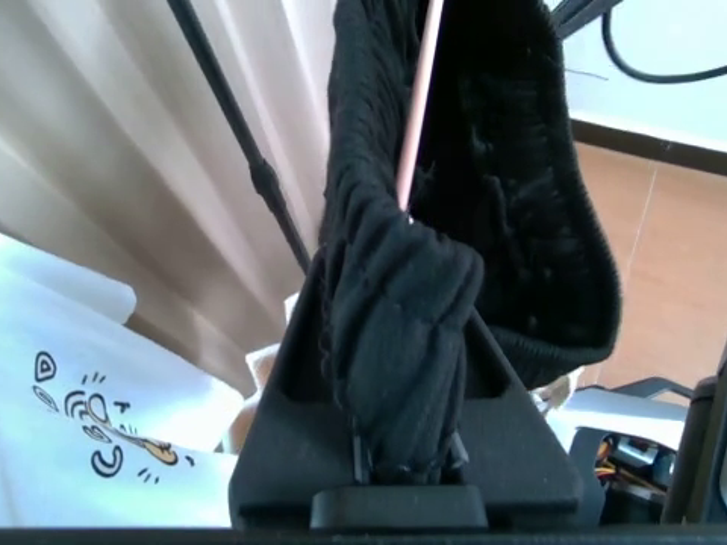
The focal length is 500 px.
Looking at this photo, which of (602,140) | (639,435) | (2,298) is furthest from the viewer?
(602,140)

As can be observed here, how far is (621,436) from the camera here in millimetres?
996

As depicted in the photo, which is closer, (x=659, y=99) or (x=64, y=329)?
(x=64, y=329)

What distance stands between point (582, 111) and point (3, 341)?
155.8 centimetres

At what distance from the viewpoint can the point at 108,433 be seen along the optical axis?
484 mm

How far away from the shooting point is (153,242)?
2.662ft

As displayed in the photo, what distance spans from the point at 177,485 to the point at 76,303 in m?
0.25

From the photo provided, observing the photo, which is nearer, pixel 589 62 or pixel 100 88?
pixel 100 88

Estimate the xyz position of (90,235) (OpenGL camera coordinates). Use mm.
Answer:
(-397, 54, -692)

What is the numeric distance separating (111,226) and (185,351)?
1.048ft

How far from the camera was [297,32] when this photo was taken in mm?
917

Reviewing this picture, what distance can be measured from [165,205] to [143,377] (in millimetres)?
275

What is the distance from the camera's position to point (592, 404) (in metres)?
1.00

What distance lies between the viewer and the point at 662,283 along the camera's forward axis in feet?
4.51

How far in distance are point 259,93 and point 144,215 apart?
31.0 centimetres

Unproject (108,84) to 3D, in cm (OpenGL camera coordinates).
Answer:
(-31.6, 23.3, -58.9)

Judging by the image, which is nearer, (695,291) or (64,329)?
(64,329)

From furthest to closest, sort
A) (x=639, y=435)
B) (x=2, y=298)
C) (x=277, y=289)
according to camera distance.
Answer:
(x=277, y=289)
(x=639, y=435)
(x=2, y=298)

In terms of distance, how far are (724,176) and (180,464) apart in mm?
1636

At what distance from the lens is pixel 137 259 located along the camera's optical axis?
2.660 feet

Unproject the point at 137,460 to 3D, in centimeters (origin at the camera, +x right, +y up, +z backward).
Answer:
(-23.6, -19.6, -49.8)

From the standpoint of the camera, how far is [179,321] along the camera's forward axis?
0.95 metres

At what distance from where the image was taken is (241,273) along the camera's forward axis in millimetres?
1071
